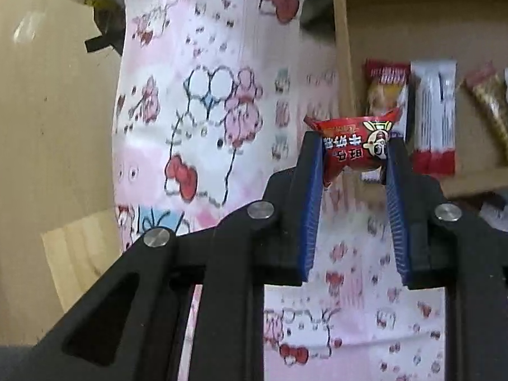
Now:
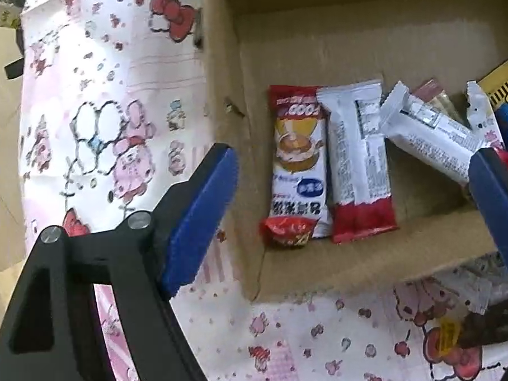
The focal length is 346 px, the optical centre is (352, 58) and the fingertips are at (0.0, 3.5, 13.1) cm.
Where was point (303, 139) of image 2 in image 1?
[391, 100]
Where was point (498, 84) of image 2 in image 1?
out of view
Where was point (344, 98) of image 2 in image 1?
[430, 71]
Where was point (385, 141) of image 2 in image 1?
[455, 106]
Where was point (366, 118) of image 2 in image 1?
[445, 87]
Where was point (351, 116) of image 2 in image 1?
[435, 84]
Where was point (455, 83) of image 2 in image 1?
[503, 68]
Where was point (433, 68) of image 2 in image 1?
[487, 56]
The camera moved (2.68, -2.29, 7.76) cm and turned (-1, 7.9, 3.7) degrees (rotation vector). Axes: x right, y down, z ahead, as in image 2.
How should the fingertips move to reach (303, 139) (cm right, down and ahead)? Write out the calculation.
In image 1: (391, 100)
Lens distortion: small
Corrected for the turn = (391, 100) rotated by (1, -7.9, -3.7) degrees = (346, 93)
Disparity in y = 93 − 139 = -46 px
Pixels from centre = 93 − 58 = 35 px
Depth = (focal length × move down − pixels from centre × move ahead) / disparity = (346 × (-2.29) − 35 × 7.76) / (-46) = (-792.34 − 271.6) / (-46) = -1063.94 / (-46) = 23.1 cm
Right of the camera = (x − centre x) × depth / focal length = (303 − 352) × 23.1 / 346 = -3.3 cm
Down from the camera = (y − centre y) × depth / focal length = (139 − 58) × 23.1 / 346 = 5.4 cm
Offset = (right, down, depth) − fingertips = (-3.3, 5.4, 23.1) − (0.0, 3.5, 13.1) = (-3.3, 1.9, 10.0) cm
Between the fingers? no
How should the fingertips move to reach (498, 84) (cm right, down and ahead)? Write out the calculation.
In image 1: out of view, so can't triangulate
Depth by eye ≈ 25.3 cm
Right of the camera ≈ 11.5 cm
Down from the camera ≈ 2.0 cm
Offset = (right, down, depth) − fingertips = (11.5, 2.0, 25.3) − (0.0, 3.5, 13.1) = (11.5, -1.5, 12.2) cm
Between the fingers? no
